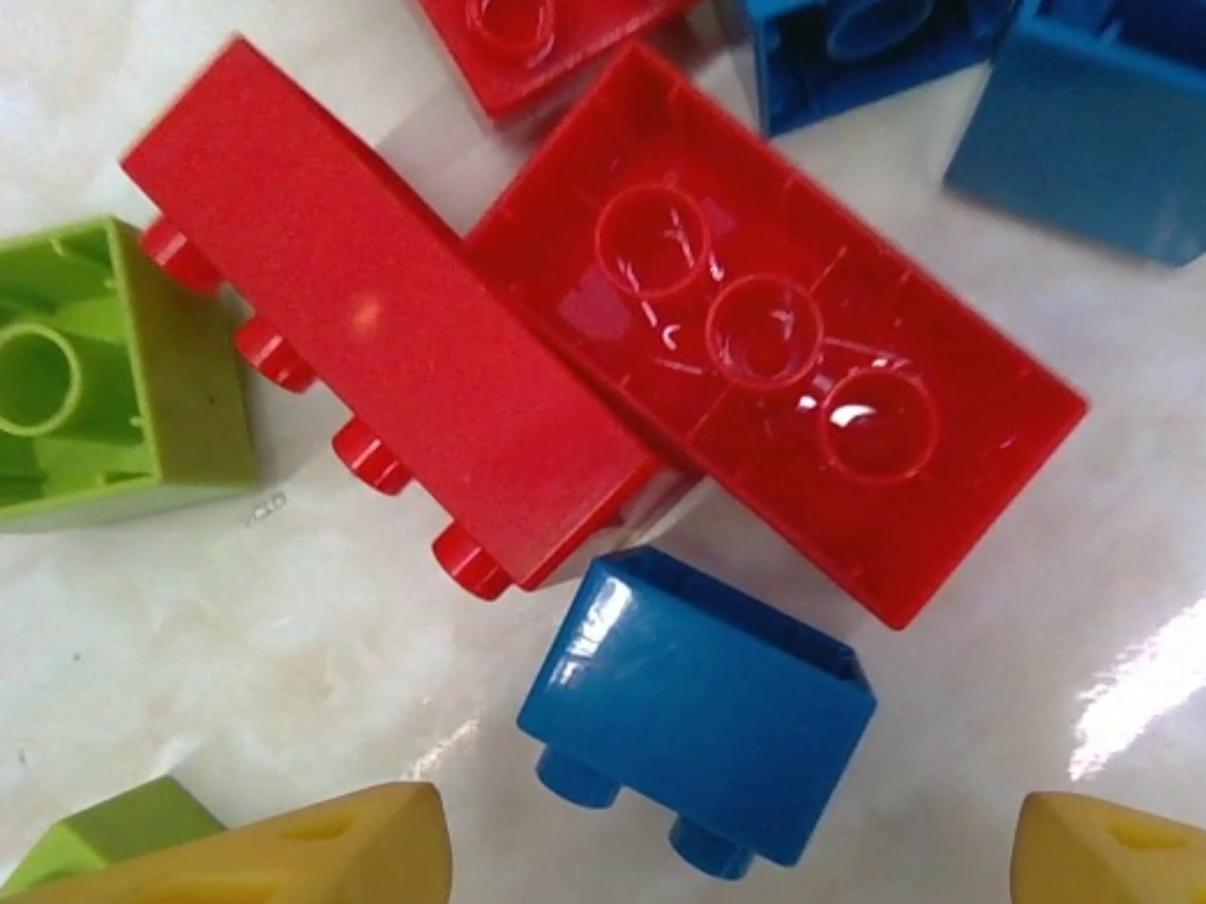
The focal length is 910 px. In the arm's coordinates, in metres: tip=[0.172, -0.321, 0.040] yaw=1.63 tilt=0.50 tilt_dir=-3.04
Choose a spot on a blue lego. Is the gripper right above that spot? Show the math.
Blue lego: at (683, 692)
Where the gripper would land: (730, 834)
Gap right in the picture ≈ -0.005 m
Gap up in the picture ≈ 0.015 m
Picture right, in the arm's axes = (cos(yaw), sin(yaw)) = (cos(1.63), sin(1.63)) = (-0.059, 0.998)
Picture up, in the arm's axes = (-sin(yaw), cos(yaw)) = (-0.998, -0.059)
Move = gap right · picture right + gap up · picture up = -0.005 · (-0.059, 0.998) + 0.015 · (-0.998, -0.059) = (-0.015, -0.006) m
Target = tip + move = (0.172, -0.321) + (-0.015, -0.006) = (0.157, -0.327) m
Length of the move = √((-0.015)² + (-0.006)²) = 0.016 m
Lined up (within 0.02 m)? 0.016 < 0.02, so yes
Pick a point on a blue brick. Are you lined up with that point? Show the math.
Blue brick: at (847, 24)
Where the gripper would land: (730, 834)
Gap right in the picture ≈ 0.012 m
Gap up in the picture ≈ 0.088 m
Picture right, in the arm's axes = (cos(yaw), sin(yaw)) = (cos(1.63), sin(1.63)) = (-0.059, 0.998)
Picture up, in the arm's axes = (-sin(yaw), cos(yaw)) = (-0.998, -0.059)
Move = gap right · picture right + gap up · picture up = 0.012 · (-0.059, 0.998) + 0.088 · (-0.998, -0.059) = (-0.089, 0.007) m
Target = tip + move = (0.172, -0.321) + (-0.089, 0.007) = (0.083, -0.314) m
Length of the move = √((-0.089)² + 0.007²) = 0.089 m
Lined up (within 0.02 m)? 0.089 ≥ 0.02, so no
